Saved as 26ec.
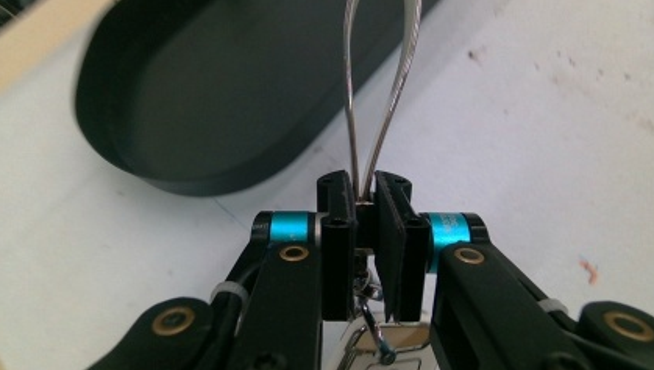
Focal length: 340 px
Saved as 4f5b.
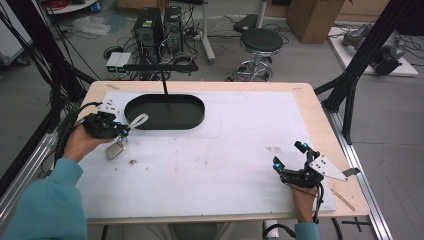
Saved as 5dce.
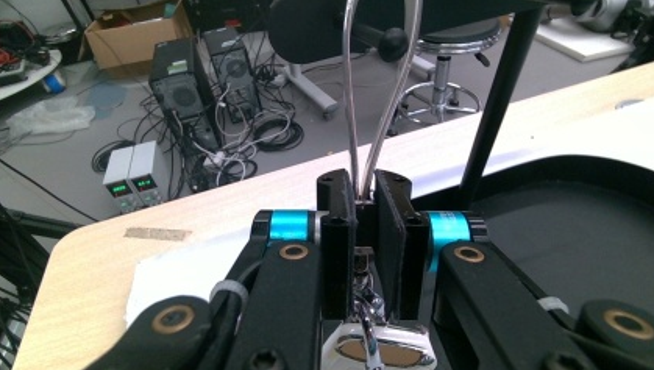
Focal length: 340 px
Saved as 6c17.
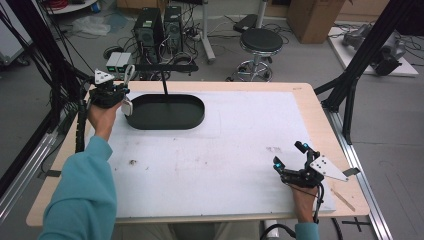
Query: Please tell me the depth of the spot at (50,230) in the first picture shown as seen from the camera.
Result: 20.0 centimeters
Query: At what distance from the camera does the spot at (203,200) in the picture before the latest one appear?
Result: 35.2 centimeters
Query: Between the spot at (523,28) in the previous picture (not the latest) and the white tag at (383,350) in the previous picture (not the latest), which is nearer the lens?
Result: the white tag at (383,350) in the previous picture (not the latest)
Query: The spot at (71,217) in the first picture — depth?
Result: 20.2 centimeters
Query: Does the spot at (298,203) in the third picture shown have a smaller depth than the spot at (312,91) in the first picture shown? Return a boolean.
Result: false
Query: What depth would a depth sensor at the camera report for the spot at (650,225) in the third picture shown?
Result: 25.6 centimeters
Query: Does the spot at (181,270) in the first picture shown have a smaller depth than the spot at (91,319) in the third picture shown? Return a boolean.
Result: true
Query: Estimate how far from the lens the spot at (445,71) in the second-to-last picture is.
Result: 125.6 centimeters
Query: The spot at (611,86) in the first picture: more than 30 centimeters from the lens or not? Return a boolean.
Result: false
